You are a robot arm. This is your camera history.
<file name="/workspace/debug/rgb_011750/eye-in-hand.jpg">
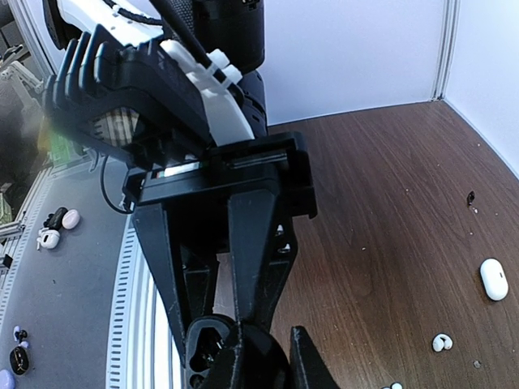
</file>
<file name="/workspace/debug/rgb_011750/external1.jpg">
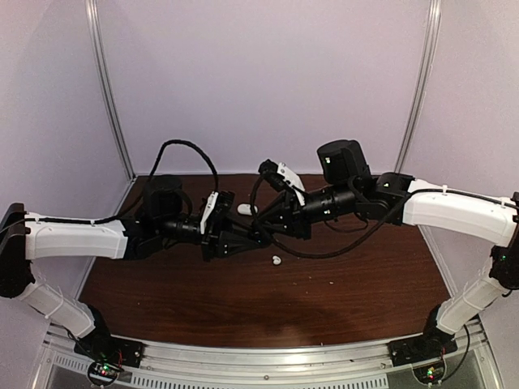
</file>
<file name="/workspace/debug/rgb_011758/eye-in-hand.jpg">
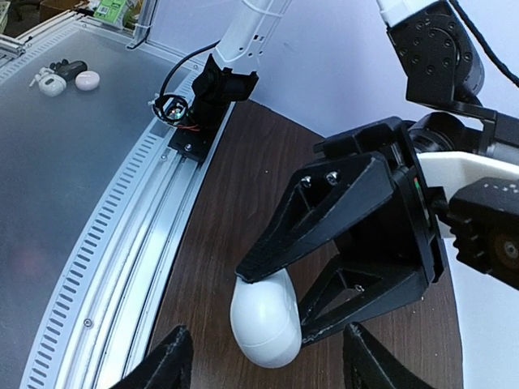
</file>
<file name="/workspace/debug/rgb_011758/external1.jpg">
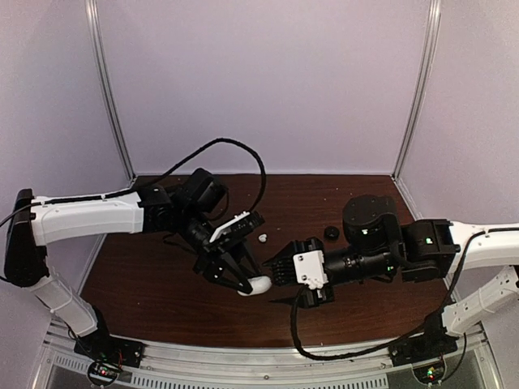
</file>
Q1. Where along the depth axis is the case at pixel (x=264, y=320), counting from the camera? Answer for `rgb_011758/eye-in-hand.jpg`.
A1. 9.4 cm

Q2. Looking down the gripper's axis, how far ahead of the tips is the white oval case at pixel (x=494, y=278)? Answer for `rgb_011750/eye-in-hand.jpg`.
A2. 15.6 cm

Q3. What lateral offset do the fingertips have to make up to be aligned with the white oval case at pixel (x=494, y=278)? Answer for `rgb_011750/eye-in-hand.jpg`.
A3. right: 33.8 cm

